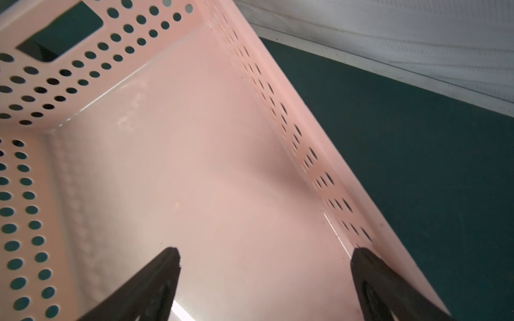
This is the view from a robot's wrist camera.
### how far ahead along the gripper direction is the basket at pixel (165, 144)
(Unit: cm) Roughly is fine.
Around 11 centimeters to go.

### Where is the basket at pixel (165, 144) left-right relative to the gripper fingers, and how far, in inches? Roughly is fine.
It comes to 4 inches left.

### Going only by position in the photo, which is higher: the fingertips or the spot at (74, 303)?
The fingertips are higher in the photo.

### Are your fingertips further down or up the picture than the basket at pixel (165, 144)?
In the picture, the fingertips appear further down.

